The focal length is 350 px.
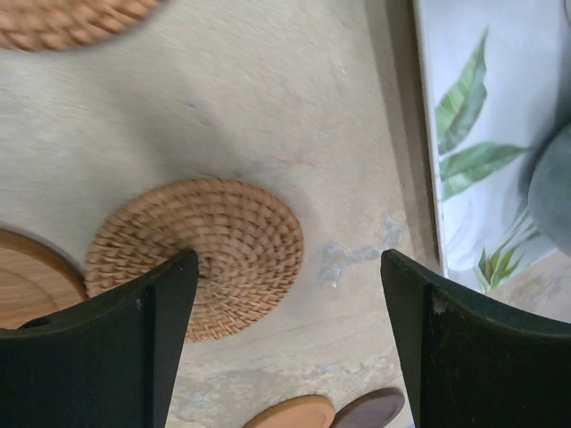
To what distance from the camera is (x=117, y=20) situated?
9.9 cm

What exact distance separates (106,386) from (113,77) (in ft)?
0.29

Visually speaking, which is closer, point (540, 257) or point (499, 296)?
point (540, 257)

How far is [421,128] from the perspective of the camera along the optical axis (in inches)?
6.64

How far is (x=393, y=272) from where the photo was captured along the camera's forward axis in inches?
5.13

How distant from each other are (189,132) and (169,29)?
0.03 m

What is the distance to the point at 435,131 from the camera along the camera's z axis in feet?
0.50

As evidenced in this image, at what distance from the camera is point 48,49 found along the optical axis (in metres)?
0.10

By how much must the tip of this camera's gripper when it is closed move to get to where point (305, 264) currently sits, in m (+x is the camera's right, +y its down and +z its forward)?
(0.009, 0.009, 0.044)

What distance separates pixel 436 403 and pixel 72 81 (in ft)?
0.46

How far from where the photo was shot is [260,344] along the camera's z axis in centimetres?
22.0

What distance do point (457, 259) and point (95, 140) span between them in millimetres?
229

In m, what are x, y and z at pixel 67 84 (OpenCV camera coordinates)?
(-0.069, -0.041, 0.106)

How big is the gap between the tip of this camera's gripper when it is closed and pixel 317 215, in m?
0.03

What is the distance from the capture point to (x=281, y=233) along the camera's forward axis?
165mm

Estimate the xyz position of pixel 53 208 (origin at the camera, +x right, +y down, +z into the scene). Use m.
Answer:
(-0.086, -0.004, 0.125)

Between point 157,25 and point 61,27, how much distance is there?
0.03 metres

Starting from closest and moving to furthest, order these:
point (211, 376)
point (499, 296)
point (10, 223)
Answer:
point (10, 223) → point (211, 376) → point (499, 296)

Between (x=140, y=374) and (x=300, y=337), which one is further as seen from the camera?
(x=300, y=337)

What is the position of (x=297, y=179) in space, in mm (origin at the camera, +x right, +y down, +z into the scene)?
(3, -18, 159)

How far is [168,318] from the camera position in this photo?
0.374ft

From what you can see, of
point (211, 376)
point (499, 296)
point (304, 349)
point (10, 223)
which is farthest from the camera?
point (499, 296)

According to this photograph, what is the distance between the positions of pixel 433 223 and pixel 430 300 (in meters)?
0.13

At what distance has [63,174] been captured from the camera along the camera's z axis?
120 millimetres

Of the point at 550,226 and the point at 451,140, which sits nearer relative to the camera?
the point at 451,140

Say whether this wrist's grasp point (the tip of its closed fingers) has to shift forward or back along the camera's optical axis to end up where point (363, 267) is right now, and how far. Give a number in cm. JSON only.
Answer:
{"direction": "forward", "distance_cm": 6.5}

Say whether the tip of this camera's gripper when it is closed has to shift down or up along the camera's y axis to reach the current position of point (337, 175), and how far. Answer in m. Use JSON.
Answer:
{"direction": "up", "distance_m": 0.036}
